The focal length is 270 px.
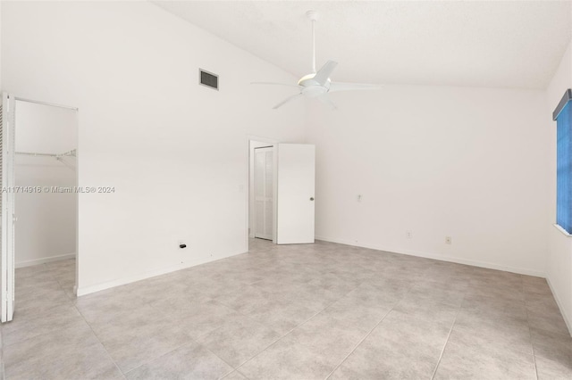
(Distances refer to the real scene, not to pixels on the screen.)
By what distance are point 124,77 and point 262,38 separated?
6.35 feet

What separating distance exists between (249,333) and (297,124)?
14.7ft

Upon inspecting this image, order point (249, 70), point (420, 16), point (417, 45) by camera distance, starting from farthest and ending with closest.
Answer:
point (249, 70)
point (417, 45)
point (420, 16)

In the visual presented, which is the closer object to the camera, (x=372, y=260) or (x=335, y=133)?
(x=372, y=260)

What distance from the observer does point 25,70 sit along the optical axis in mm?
2557

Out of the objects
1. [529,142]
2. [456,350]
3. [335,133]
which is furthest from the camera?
[335,133]

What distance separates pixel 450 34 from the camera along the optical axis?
2.68 m

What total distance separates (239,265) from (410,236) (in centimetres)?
296

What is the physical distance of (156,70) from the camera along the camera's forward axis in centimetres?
348

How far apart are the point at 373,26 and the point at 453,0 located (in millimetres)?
830

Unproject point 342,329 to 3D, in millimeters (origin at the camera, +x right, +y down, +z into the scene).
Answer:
(482, 1187, 2289)

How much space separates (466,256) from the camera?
13.8 ft

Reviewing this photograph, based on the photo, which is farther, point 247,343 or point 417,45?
point 417,45

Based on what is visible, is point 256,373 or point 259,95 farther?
point 259,95

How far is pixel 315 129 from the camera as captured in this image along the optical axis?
19.3ft

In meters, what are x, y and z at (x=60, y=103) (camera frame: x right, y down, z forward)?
(-2.33, -0.89, 2.78)

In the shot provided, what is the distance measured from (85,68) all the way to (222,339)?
3104mm

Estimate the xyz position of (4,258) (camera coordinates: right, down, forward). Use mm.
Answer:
(-2408, 584, 2303)

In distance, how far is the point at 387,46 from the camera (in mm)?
3234

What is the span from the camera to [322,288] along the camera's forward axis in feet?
10.4

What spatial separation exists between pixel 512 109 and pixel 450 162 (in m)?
1.03

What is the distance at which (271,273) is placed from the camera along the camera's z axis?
3701mm

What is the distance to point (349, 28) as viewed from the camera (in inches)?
120
